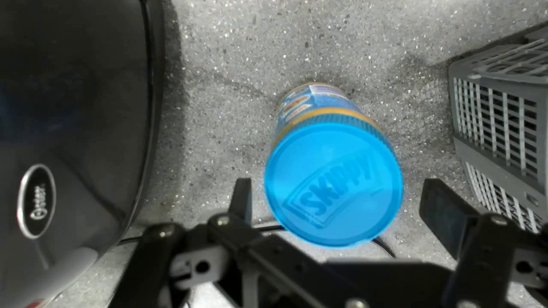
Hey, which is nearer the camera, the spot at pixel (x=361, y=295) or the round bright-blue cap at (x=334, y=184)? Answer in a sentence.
The spot at pixel (x=361, y=295) is closest.
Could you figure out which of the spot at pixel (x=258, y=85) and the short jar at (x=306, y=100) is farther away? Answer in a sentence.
The farther one is the spot at pixel (x=258, y=85).
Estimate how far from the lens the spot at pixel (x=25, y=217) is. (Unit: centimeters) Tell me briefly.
Depth: 14.4 cm.
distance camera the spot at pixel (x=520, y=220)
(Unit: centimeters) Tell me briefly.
23.1 cm from the camera.
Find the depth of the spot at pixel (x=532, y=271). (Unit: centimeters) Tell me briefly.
11.3 cm.
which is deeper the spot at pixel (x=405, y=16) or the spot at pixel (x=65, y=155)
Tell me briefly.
Farther: the spot at pixel (x=405, y=16)
